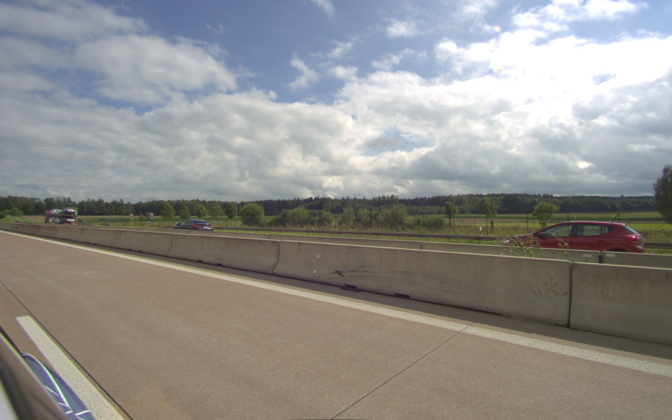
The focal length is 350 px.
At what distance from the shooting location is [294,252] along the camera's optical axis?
319 inches

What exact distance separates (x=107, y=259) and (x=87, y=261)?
62 cm

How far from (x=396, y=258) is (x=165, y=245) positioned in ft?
32.0

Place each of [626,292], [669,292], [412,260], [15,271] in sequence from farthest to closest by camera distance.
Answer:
[15,271] > [412,260] > [626,292] > [669,292]

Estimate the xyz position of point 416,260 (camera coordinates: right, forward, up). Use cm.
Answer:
(149, 607, -87)

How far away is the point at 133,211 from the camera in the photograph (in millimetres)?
75303

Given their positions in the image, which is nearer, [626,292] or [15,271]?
[626,292]

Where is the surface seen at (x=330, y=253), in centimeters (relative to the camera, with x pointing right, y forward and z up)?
(-1, 738, -93)

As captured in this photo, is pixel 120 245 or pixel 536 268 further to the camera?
pixel 120 245

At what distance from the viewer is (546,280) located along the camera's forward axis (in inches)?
187

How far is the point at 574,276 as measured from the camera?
4.57m

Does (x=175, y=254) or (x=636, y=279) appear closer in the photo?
(x=636, y=279)

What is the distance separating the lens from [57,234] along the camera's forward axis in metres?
24.5

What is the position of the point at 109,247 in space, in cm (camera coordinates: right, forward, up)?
(-1041, 1644, -178)

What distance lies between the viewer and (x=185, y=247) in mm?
11749

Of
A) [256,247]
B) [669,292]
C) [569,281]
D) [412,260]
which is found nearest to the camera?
[669,292]

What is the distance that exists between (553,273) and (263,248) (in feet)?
20.8

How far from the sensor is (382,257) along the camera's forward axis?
257 inches

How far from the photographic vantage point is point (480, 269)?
5352mm

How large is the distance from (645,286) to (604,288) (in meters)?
0.39

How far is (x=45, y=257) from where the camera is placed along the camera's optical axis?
13002 mm

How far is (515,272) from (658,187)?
66.7 m

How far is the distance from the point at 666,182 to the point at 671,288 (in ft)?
214
